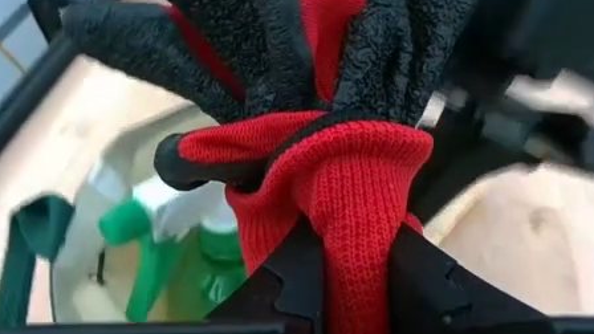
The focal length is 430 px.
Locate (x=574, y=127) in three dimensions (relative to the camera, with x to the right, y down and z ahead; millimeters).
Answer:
(114, -16, 174)

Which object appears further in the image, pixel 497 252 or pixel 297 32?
pixel 497 252

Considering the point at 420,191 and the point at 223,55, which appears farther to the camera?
the point at 420,191

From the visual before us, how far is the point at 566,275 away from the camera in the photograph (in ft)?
1.074

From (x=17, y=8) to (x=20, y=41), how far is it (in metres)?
0.227

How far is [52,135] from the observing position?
1.273ft

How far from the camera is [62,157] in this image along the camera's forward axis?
1.231 feet

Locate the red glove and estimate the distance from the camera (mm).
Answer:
[322, 195], 86 mm

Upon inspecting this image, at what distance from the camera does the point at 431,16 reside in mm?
107

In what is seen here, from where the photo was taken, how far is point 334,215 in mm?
85

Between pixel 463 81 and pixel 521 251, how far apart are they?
23.2 centimetres

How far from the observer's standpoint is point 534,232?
34.6 cm

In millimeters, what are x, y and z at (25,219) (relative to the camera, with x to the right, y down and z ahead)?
(-117, 22, 185)

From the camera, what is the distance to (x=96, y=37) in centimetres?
11.0

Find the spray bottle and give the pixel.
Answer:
(143, 239)

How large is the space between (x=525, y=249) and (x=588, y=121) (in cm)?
19.6

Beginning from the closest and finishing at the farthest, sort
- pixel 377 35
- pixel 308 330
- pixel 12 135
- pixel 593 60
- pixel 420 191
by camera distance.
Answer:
1. pixel 308 330
2. pixel 377 35
3. pixel 593 60
4. pixel 420 191
5. pixel 12 135

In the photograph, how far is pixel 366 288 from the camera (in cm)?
8.0

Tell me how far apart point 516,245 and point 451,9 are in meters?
0.288
